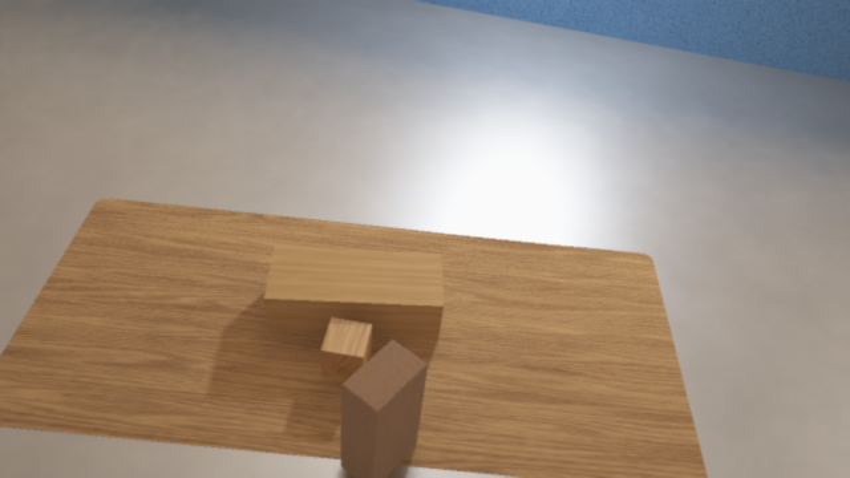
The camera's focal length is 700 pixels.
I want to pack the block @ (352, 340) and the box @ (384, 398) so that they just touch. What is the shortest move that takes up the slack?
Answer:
3.8 cm.
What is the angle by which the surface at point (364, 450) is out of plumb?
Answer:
0 degrees.
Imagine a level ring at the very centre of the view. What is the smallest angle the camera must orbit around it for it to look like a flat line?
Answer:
43 degrees.
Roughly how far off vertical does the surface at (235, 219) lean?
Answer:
90 degrees.
